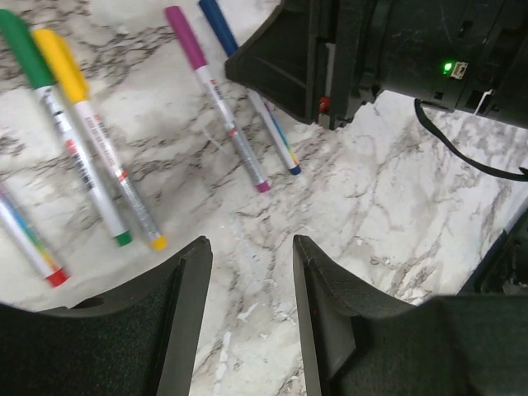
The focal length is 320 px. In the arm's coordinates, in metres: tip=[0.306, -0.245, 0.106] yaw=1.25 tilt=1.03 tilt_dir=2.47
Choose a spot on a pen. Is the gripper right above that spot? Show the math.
Pen: pixel (54, 49)
Spot straight below the gripper: (192, 235)
Gap right in the image: about -0.085 m
Gap up in the image: about 0.106 m
Image right, in the arm's axes = (cos(yaw), sin(yaw)) = (cos(1.25), sin(1.25)) = (0.315, 0.949)
Image up, in the arm's axes = (-sin(yaw), cos(yaw)) = (-0.949, 0.315)
Move = gap right * image right + gap up * image up = -0.085 * (0.315, 0.949) + 0.106 * (-0.949, 0.315) = (-0.127, -0.047) m
Target = tip + move = (0.306, -0.245) + (-0.127, -0.047) = (0.179, -0.292) m
Distance to move = sqrt((-0.127)^2 + (-0.047)^2) = 0.135 m
Lined up (within 0.02 m)? 0.135 >= 0.02, so no
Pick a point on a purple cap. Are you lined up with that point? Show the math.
Purple cap: pixel (175, 16)
Spot straight below the gripper: (192, 235)
Gap right in the image: about -0.019 m
Gap up in the image: about 0.145 m
Image right, in the arm's axes = (cos(yaw), sin(yaw)) = (cos(1.25), sin(1.25)) = (0.315, 0.949)
Image up, in the arm's axes = (-sin(yaw), cos(yaw)) = (-0.949, 0.315)
Move = gap right * image right + gap up * image up = -0.019 * (0.315, 0.949) + 0.145 * (-0.949, 0.315) = (-0.144, 0.028) m
Target = tip + move = (0.306, -0.245) + (-0.144, 0.028) = (0.162, -0.217) m
Distance to move = sqrt((-0.144)^2 + 0.028^2) = 0.147 m
Lined up (within 0.02 m)? 0.147 >= 0.02, so no
